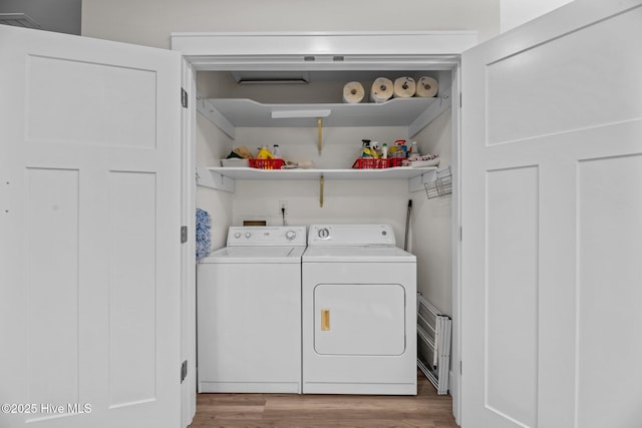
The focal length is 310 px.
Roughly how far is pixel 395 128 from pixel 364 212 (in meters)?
0.78

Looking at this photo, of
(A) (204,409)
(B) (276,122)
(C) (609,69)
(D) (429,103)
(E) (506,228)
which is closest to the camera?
(C) (609,69)

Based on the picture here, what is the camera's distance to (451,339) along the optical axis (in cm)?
185

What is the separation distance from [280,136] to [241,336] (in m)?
1.65

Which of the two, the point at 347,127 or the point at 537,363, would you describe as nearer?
the point at 537,363

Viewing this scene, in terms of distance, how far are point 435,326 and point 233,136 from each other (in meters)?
2.16

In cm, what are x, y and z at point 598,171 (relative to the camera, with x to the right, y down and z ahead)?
(99, -15, 109)

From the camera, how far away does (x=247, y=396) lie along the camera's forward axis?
1.87 m

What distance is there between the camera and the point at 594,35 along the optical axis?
1.10 meters

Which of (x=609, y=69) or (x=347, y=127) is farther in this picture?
(x=347, y=127)

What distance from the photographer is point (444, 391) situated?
1885 mm

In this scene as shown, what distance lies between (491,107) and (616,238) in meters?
0.72

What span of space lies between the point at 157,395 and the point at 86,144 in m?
1.20

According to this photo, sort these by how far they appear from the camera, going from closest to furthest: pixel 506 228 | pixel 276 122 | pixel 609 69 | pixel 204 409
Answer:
pixel 609 69
pixel 506 228
pixel 204 409
pixel 276 122

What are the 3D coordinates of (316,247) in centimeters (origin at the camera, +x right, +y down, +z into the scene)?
(-4, 26, 238)

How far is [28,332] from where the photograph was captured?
1.28 m

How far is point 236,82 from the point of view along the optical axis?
2.66 m

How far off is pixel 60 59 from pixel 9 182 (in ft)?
1.83

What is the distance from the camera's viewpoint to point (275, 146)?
250 cm

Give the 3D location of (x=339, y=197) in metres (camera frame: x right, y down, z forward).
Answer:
(0.16, -0.14, 2.68)

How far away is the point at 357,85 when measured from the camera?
227 cm

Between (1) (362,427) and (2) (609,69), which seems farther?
(1) (362,427)

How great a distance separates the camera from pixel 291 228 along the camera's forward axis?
2.49 m
